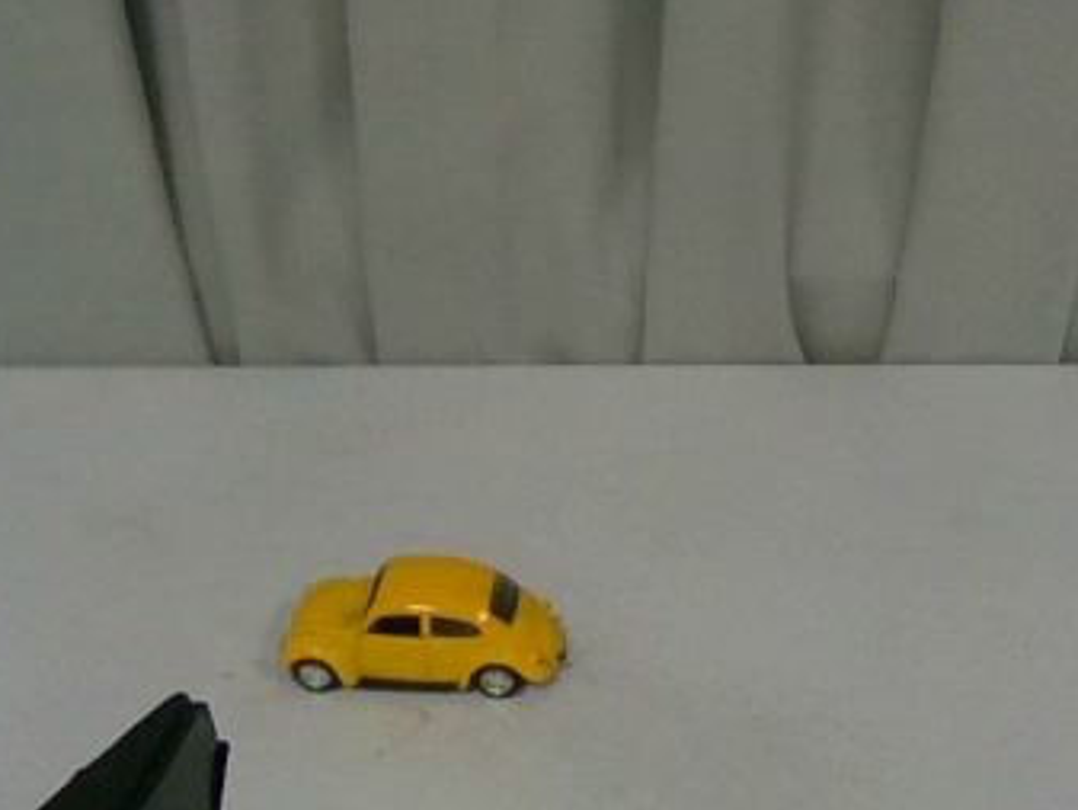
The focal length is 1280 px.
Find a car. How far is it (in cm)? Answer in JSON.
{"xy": [433, 619], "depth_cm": 44.0}
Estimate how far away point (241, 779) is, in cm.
43.6
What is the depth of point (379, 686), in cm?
47.2
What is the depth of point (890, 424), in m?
0.633
